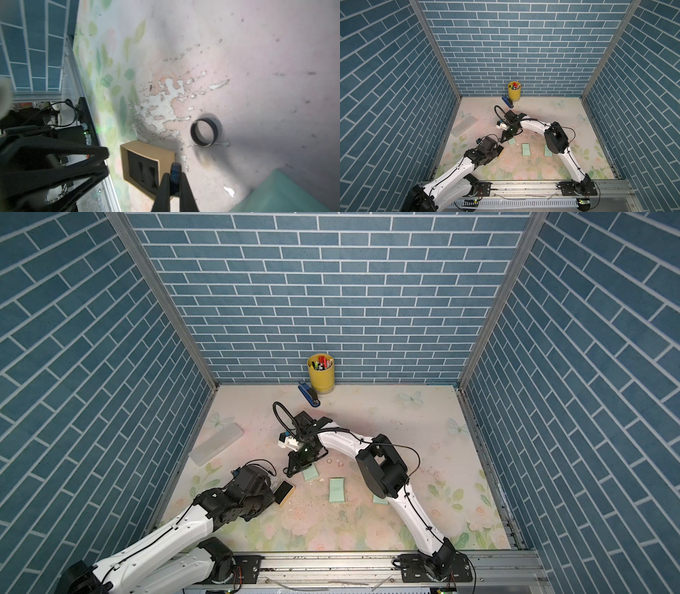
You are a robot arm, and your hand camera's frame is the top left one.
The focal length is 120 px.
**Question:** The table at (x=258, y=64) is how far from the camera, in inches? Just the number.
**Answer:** 3.1

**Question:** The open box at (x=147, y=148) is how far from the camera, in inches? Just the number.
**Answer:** 5.7

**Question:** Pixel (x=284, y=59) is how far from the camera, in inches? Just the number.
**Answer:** 2.8

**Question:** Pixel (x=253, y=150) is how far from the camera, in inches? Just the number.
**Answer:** 3.4

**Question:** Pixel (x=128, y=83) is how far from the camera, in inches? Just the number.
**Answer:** 7.1

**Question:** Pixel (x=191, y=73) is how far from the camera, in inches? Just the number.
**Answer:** 4.4

